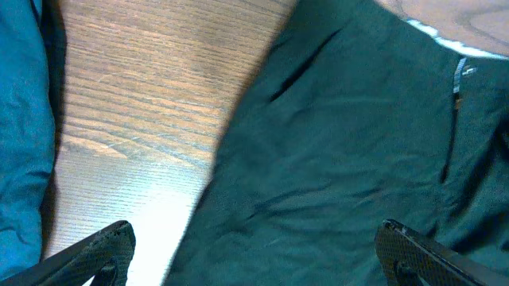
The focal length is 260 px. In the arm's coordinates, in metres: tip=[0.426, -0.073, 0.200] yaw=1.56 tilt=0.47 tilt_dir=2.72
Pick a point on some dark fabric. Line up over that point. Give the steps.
Dark fabric: at (335, 160)
Where the gripper would land: (219, 167)
Gap right in the image: about 0.145 m
Gap up in the image: about 0.008 m
Image right, in the arm's axes = (cos(yaw), sin(yaw)) = (cos(1.56), sin(1.56)) = (0.011, 1.000)
Image up, in the arm's axes = (-sin(yaw), cos(yaw)) = (-1.000, 0.011)
Move = gap right * image right + gap up * image up = 0.145 * (0.011, 1.000) + 0.008 * (-1.000, 0.011) = (-0.006, 0.145) m
Goal = tip + move = (0.426, -0.073) + (-0.006, 0.145) = (0.420, 0.072) m
Distance to move = sqrt((-0.006)^2 + 0.145^2) = 0.145 m
Lined up before the move (within 0.02 m)? 0.145 >= 0.02, so no
